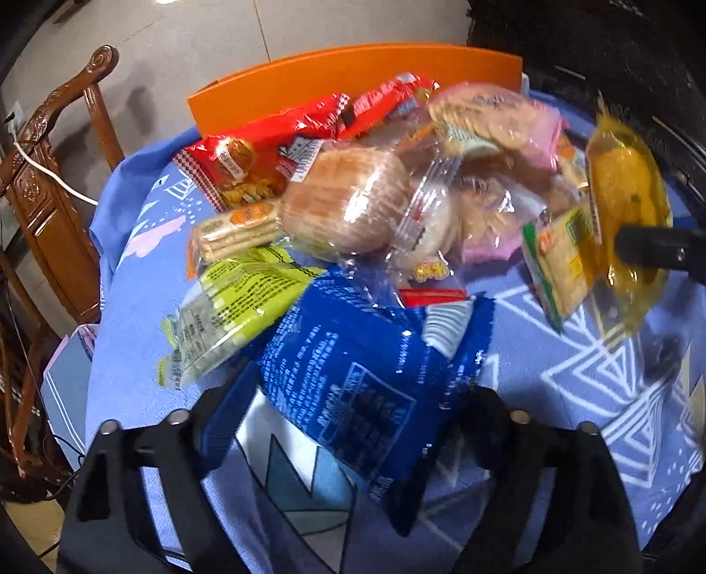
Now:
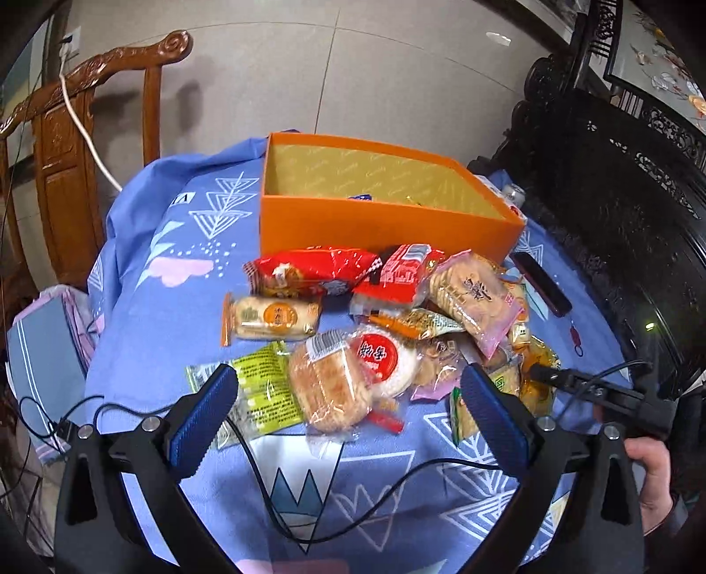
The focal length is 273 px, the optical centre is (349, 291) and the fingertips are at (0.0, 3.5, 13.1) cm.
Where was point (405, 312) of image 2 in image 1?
[406, 138]
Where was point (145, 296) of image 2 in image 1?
[122, 275]
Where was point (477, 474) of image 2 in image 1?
[603, 371]
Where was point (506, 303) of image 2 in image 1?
[539, 110]
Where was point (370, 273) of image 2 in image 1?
[341, 115]
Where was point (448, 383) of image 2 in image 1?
[511, 236]
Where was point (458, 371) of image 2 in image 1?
[519, 216]
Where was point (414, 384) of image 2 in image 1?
[461, 237]
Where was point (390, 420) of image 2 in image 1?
[441, 292]
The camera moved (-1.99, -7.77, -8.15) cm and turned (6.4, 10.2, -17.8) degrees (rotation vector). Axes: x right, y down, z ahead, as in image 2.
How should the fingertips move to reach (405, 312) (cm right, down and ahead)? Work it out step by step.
Same point in image 1: (406, 138)
Lens distortion: too large to triangulate
Estimated depth ≈ 22.6 cm
Right of the camera = (x − centre x) × depth ÷ focal length = (405 − 349) × 22.6 ÷ 273 = 4.6 cm
Down from the camera = (y − centre y) × depth ÷ focal length = (312 − 291) × 22.6 ÷ 273 = 1.7 cm
Offset = (right, down, depth) − fingertips = (4.6, 1.7, 22.6) − (0.0, 3.5, 13.1) = (4.6, -1.8, 9.5) cm
Would the fingertips close on that exact spot? no
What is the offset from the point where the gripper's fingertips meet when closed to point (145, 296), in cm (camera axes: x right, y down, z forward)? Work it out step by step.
Same point in image 1: (122, 275)
Lens distortion: too large to triangulate
Estimated depth ≈ 25.0 cm
Right of the camera ≈ -23.5 cm
Down from the camera ≈ 0.7 cm
Offset = (right, down, depth) − fingertips = (-23.5, 0.7, 25.0) − (0.0, 3.5, 13.1) = (-23.5, -2.8, 11.9) cm
Would the fingertips close on that exact spot? no
